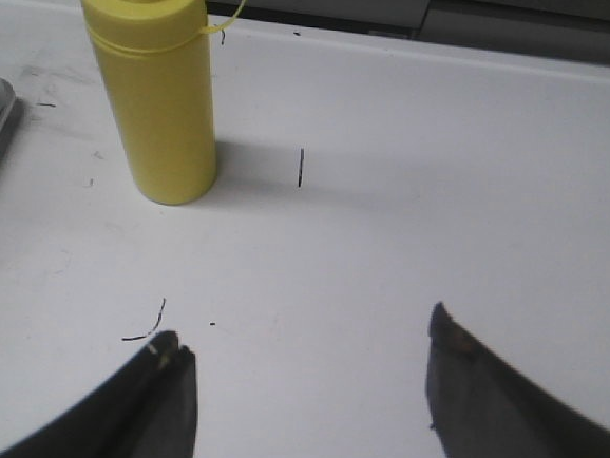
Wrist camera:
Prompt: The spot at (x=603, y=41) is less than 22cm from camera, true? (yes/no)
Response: No

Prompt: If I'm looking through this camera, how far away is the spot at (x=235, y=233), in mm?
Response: 378mm.

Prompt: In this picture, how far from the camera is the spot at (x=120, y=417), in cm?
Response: 8cm.

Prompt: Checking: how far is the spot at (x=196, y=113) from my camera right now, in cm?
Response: That's 31cm.

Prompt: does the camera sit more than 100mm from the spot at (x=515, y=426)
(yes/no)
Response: No

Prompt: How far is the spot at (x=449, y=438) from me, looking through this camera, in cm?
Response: I'd estimate 10cm.

